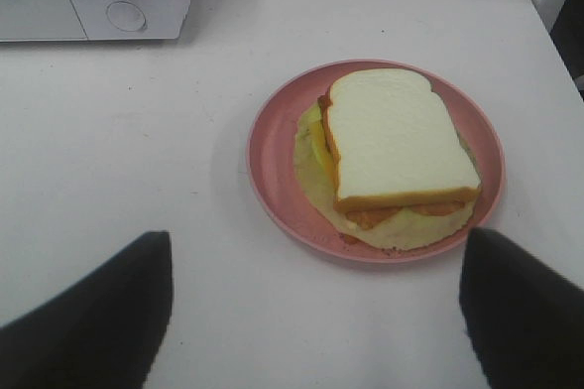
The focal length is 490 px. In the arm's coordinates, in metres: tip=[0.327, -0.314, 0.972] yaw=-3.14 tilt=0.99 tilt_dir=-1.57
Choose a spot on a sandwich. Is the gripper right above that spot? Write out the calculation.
Sandwich: at (397, 141)
Going straight down, the gripper lands: below the image
Offset right in the image ≈ 0.068 m
Offset up in the image ≈ 0.176 m
Image right, in the arm's axes = (cos(yaw), sin(yaw)) = (cos(-3.14), sin(-3.14)) = (-1.000, -0.002)
Image up, in the arm's axes = (-sin(yaw), cos(yaw)) = (0.002, -1.000)
Move = offset right · image right + offset up · image up = 0.068 · (-1.000, -0.002) + 0.176 · (0.002, -1.000) = (-0.068, -0.176) m
Goal = tip + move = (0.327, -0.314) + (-0.068, -0.176) = (0.259, -0.490) m
Distance to move = √((-0.068)² + (-0.176)²) = 0.189 m
Lined up (within 0.02 m)? 0.189 ≥ 0.02, so no
